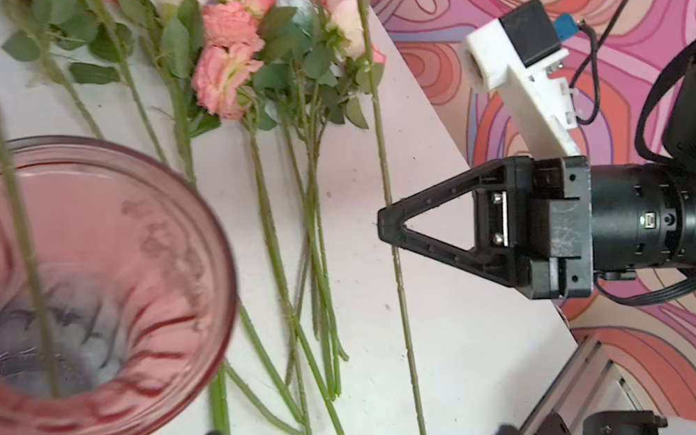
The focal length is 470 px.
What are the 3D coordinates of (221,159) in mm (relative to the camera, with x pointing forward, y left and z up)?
(477, 128, 56)

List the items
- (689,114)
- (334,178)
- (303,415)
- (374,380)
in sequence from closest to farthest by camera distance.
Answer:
(689,114) < (303,415) < (374,380) < (334,178)

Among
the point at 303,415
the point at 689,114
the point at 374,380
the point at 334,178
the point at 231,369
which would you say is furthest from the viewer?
the point at 334,178

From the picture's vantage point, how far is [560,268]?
232 millimetres

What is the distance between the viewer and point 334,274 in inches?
19.45

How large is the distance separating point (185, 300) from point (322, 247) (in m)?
0.30

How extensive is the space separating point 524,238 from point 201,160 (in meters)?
0.32

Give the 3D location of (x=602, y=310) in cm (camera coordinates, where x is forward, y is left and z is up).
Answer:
(72.9, -39.8, -13.4)

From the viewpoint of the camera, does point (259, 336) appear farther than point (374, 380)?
No

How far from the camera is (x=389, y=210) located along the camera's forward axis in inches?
10.69

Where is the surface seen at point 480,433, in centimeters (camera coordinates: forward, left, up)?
(51.0, -14.3, -21.5)

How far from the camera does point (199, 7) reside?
471 millimetres

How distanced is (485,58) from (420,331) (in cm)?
34.0

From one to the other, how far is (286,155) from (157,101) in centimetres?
14.4

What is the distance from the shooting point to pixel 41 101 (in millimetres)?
395

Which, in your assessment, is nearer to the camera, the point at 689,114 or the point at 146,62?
the point at 689,114

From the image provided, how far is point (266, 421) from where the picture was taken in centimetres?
38.5

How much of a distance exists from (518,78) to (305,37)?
36.1cm

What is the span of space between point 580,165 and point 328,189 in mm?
350

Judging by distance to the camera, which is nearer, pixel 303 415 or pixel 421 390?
pixel 303 415

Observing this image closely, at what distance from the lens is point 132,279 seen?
0.630ft

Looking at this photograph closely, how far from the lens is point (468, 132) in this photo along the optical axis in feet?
2.68

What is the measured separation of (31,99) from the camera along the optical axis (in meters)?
0.39
